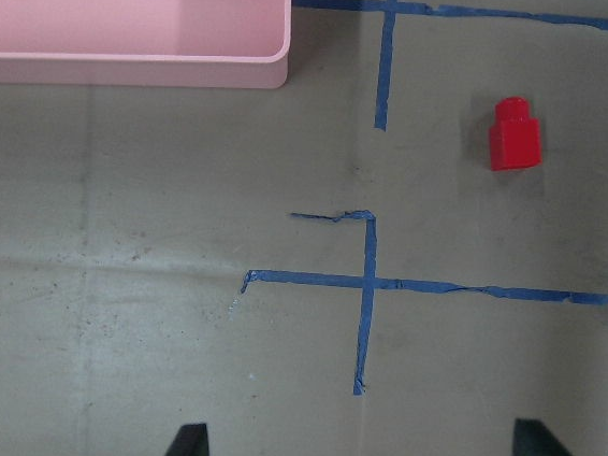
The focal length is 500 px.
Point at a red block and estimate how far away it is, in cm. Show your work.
Position in the image: (516, 133)
Endpoints: (511, 97), (517, 168)
Size in the image = sqrt((517 - 511)^2 + (168 - 97)^2) = 71 px
Physical size: about 5.9 cm
Distance from the camera = focal length * physical size / size in the image = 500 * 5.9 / 71 = 41.5 cm
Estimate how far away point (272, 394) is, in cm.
44.9
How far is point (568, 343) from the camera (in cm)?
44.6
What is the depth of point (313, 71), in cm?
43.2
